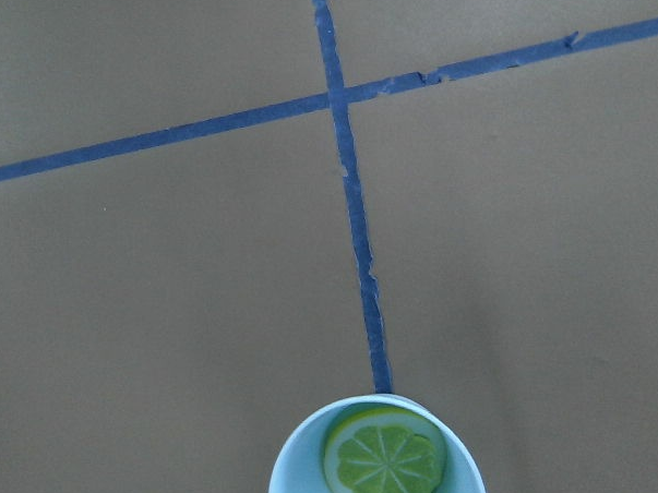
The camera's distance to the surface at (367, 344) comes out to 27 centimetres.
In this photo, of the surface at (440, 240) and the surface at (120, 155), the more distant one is the surface at (120, 155).
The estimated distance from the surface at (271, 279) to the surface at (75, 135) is 16 centimetres.
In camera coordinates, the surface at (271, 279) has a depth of 28 centimetres.
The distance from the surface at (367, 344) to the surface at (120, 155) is 19 centimetres.
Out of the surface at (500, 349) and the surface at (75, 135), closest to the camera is the surface at (500, 349).
